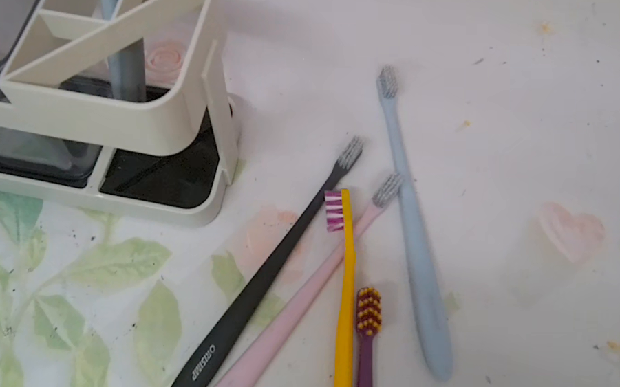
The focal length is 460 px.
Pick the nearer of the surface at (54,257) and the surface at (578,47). the surface at (54,257)
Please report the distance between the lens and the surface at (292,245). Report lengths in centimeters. 27.0cm
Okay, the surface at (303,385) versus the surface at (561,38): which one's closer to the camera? the surface at (303,385)
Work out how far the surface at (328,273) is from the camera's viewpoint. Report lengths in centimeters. 26.5cm
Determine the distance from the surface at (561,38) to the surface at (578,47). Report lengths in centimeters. 1.3cm
